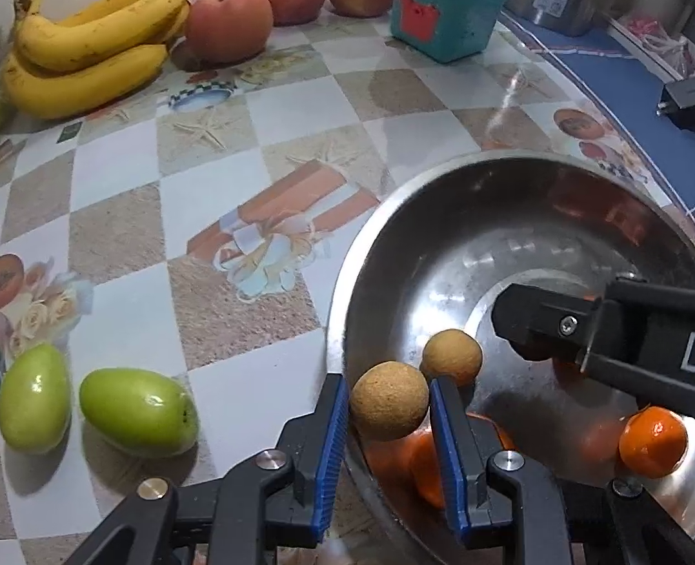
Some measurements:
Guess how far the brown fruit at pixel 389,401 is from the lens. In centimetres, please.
Depth: 11.6cm.
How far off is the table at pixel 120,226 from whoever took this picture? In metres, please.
The depth is 0.204m.
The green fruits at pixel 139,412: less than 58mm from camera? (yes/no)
no
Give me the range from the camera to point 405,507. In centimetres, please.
Somewhere near 12.5cm.
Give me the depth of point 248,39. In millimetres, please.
Around 262mm.
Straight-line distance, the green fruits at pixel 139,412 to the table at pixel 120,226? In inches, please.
About 4.8in.
